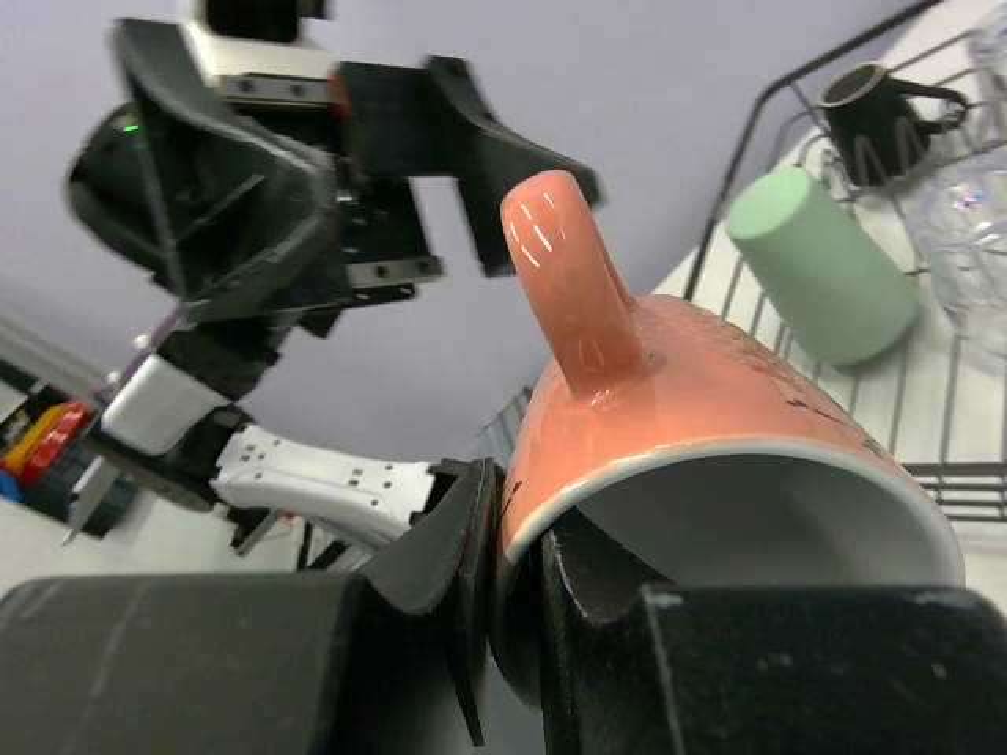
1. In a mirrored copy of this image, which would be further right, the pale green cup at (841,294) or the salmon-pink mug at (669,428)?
The salmon-pink mug.
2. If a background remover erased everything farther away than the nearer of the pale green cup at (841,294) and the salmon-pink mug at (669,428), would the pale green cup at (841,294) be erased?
Yes.
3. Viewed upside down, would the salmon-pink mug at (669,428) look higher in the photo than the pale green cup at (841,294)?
Yes.
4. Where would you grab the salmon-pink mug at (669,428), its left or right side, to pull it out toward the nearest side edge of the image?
Right.
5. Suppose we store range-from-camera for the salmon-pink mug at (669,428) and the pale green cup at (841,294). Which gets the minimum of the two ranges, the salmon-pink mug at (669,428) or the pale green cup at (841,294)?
The salmon-pink mug.
